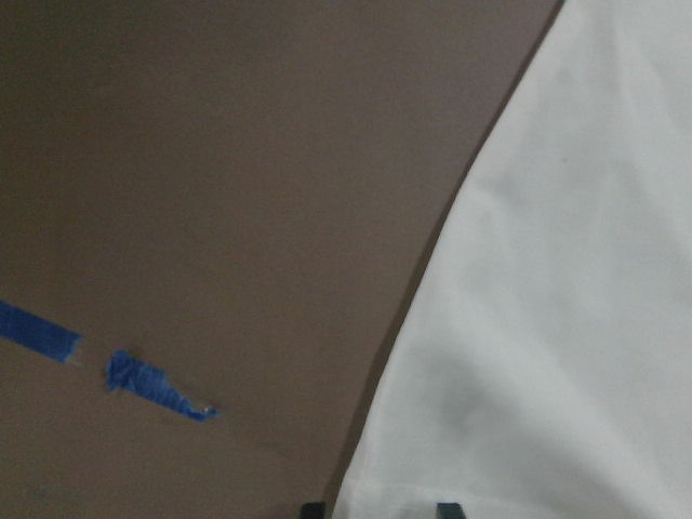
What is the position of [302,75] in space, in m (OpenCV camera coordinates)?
(-0.014, -0.060, 0.161)

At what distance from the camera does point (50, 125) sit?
0.156m

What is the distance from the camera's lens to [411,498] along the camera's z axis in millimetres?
160

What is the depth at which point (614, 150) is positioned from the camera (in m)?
0.167

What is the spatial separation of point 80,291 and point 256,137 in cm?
7.3

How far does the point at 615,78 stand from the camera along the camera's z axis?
0.168 metres

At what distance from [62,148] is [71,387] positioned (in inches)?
2.91

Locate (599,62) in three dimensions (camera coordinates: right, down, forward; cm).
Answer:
(8.5, -6.7, 16.8)

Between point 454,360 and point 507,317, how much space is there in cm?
2.2

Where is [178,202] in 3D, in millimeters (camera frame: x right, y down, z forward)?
(-53, -19, 158)

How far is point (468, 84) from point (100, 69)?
0.117 meters

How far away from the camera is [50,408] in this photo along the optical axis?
0.505ft

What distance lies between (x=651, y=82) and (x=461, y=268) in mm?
91

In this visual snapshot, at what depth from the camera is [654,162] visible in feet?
0.551

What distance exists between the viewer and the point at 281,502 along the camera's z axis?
0.517 ft

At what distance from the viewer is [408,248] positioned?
0.162 m

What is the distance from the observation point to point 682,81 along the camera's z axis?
169 millimetres

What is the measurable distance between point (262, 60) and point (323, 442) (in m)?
0.123
